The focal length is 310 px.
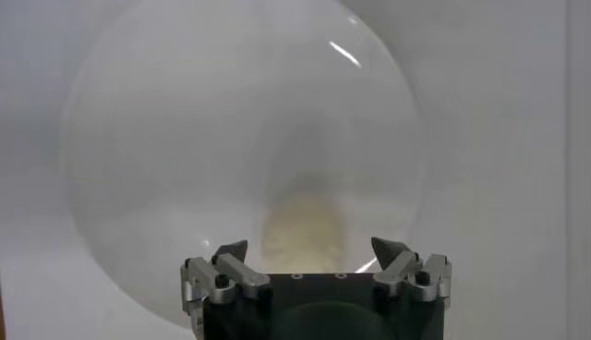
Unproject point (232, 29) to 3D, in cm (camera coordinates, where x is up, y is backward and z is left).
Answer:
(13.0, -26.9, 5.8)

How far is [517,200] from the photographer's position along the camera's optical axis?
353 mm

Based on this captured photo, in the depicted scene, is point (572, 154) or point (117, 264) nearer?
point (117, 264)

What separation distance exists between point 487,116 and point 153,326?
0.408 m

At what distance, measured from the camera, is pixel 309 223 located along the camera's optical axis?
0.303 metres

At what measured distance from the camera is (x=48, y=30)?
0.842 ft

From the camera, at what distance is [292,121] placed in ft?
0.962

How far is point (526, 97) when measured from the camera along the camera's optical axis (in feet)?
1.131

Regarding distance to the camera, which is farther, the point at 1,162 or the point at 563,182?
the point at 563,182

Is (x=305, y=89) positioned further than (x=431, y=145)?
No

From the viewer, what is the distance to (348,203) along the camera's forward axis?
30.7 centimetres

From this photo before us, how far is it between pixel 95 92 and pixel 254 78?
132mm

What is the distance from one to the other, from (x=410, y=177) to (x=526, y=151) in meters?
0.164

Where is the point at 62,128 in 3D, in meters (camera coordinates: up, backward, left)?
(0.041, -0.262, 0.205)

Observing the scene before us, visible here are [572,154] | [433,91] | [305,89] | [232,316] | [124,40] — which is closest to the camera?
[232,316]

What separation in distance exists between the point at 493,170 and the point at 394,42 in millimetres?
183

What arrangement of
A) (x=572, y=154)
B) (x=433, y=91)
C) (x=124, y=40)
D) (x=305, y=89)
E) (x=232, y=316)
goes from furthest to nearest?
(x=572, y=154), (x=433, y=91), (x=305, y=89), (x=124, y=40), (x=232, y=316)

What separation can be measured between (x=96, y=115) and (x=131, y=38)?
0.229 ft

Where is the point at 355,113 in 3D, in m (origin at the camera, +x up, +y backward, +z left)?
(0.061, -0.299, -0.056)

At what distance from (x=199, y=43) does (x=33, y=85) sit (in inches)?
5.66

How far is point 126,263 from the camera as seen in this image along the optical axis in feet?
0.857

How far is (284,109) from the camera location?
29.1cm

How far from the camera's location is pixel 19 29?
0.830 ft
